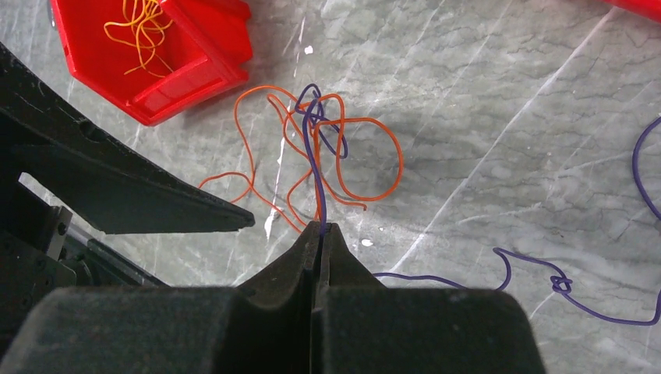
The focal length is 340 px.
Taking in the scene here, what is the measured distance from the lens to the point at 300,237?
0.398ft

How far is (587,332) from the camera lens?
0.182 meters

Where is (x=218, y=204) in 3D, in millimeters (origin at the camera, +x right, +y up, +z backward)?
(-55, -9, -157)

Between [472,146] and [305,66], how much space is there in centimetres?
12.8

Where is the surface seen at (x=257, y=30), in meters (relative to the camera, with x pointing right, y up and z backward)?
(-0.061, 0.119, -0.259)

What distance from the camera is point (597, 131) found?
0.169 meters

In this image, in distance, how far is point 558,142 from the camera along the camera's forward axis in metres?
0.177

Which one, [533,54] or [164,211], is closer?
[164,211]

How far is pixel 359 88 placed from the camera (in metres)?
0.226

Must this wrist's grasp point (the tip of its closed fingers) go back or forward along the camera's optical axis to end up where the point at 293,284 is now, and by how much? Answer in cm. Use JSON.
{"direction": "back", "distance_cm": 7.1}

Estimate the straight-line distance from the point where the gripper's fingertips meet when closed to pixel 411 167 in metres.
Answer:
0.091

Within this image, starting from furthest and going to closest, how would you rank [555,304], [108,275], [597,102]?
[108,275]
[555,304]
[597,102]

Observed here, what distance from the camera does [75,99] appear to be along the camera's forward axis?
0.397 m

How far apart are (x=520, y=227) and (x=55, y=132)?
0.218m

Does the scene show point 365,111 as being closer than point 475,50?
No

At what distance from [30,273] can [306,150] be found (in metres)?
0.156

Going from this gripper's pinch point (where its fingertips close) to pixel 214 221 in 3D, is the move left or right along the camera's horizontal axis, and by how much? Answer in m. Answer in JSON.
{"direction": "left", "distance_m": 0.054}

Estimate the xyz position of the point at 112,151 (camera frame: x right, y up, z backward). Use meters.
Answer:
(-0.086, 0.013, -0.129)

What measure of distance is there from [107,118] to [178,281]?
0.644ft

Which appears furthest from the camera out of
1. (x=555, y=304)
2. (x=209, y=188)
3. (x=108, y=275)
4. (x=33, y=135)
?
(x=108, y=275)

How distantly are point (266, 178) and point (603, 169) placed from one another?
0.219 meters

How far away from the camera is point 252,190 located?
0.283 meters

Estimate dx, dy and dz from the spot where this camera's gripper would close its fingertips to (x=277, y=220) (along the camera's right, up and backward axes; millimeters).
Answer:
(-43, -9, -126)

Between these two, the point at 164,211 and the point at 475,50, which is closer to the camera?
the point at 164,211

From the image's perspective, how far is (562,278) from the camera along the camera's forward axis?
0.607ft

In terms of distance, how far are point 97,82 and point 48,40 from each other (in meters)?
0.247

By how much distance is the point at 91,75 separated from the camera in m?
0.251
